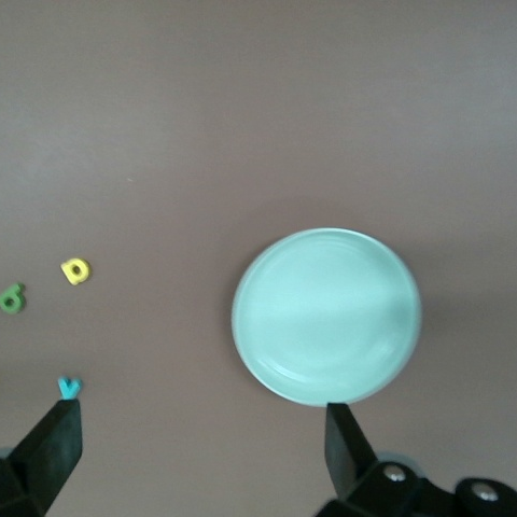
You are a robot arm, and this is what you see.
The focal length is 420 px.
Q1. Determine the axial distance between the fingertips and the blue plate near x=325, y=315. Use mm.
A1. About 301 millimeters.

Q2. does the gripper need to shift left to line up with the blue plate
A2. No.

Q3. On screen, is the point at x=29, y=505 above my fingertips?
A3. No.

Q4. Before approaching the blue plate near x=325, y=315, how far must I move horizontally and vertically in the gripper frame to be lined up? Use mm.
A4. Right by 116 millimeters; down by 37 millimeters.

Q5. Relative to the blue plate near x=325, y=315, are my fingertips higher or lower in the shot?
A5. Lower.

